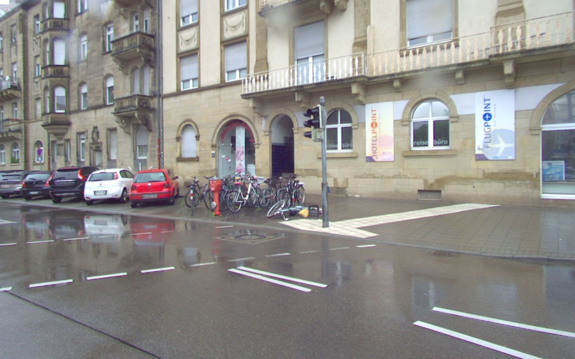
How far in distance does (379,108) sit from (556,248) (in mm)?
7104

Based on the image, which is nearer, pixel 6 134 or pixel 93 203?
pixel 93 203

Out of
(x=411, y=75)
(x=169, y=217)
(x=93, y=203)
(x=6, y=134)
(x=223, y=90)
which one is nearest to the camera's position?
(x=169, y=217)

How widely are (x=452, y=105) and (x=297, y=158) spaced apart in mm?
6510

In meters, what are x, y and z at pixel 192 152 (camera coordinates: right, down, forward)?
(-5.34, -1.49, 21.31)

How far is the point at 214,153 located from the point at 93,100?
12878 mm

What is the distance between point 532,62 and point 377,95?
4945 millimetres

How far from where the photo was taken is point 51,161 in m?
30.7

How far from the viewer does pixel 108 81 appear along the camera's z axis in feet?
85.3

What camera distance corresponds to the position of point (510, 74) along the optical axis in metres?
12.3

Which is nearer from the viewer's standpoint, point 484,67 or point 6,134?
point 484,67

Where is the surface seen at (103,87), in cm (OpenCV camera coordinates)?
(-1291, -629, 2608)

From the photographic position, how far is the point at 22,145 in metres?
32.8

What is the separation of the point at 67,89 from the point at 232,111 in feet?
57.0

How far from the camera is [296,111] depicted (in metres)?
17.2

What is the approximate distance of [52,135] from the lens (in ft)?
99.5

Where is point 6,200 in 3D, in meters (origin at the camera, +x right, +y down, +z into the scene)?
(-15.83, 1.13, 20.74)

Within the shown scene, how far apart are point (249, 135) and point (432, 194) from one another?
11543 mm

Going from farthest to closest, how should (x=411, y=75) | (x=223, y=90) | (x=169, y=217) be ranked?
(x=223, y=90), (x=411, y=75), (x=169, y=217)

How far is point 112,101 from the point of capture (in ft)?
90.9

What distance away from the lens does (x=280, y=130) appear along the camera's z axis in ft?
62.0

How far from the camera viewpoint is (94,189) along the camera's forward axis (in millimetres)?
15933

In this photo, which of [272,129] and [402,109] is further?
[272,129]
